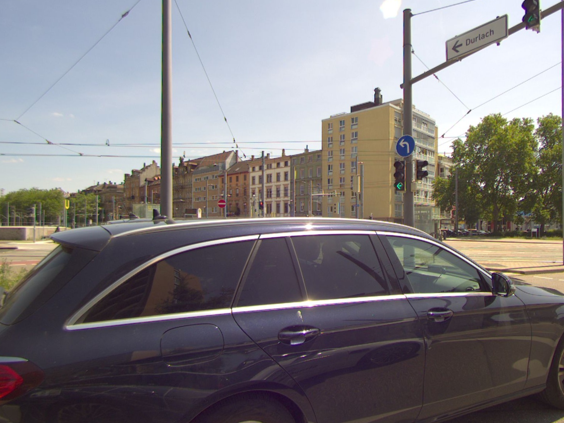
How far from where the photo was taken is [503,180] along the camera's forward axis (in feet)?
210

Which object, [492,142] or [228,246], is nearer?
[228,246]

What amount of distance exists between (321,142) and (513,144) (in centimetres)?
3508

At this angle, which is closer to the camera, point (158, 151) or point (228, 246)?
point (228, 246)

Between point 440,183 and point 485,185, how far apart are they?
24.4 feet

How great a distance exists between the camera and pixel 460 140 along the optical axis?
67649 mm

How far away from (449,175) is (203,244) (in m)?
73.8

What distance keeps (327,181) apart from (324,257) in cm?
7455

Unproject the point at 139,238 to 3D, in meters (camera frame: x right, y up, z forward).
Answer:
(-0.70, -0.13, 1.91)

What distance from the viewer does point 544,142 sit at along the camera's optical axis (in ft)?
206

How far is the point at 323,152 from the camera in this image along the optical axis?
77.8 meters

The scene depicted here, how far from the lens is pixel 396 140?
1074 cm

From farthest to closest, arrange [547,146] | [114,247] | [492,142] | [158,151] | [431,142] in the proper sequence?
[431,142], [547,146], [492,142], [158,151], [114,247]

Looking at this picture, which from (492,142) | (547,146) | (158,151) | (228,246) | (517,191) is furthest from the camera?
(517,191)

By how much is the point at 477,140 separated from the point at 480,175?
7.98 m

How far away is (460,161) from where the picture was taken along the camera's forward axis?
221 ft

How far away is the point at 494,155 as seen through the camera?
58114mm

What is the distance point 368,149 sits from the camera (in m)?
70.0

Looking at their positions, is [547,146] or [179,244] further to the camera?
[547,146]

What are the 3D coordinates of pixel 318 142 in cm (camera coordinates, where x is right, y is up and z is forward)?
(761, 1345, 7806)

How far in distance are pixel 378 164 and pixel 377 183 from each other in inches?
135

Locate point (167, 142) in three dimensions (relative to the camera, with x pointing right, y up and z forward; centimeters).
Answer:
(-267, 154, 911)

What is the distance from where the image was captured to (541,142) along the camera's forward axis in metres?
61.3
